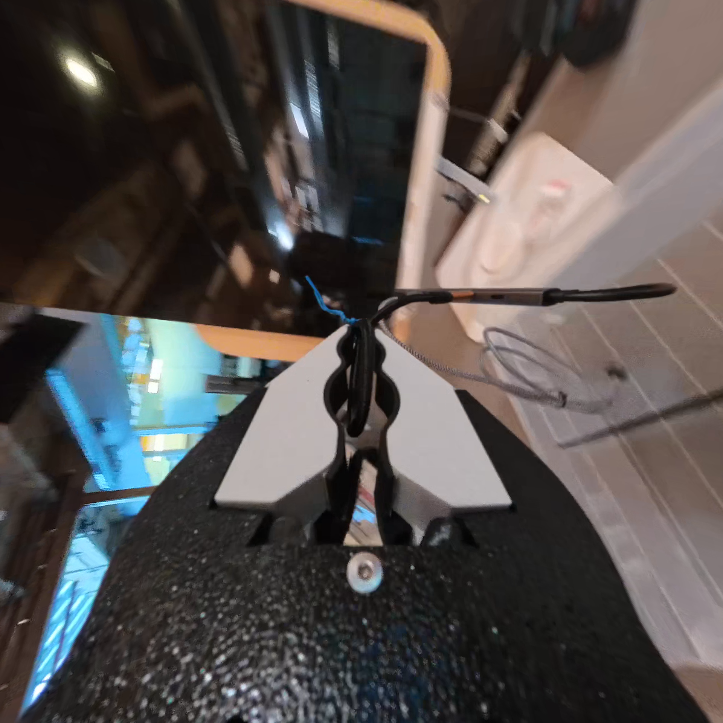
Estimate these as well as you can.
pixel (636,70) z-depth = 11.2 inches.
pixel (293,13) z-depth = 10.5 inches.
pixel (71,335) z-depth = 19.6 inches.
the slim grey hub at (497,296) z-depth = 6.1 inches.
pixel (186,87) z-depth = 10.5 inches.
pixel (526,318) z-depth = 14.8 inches.
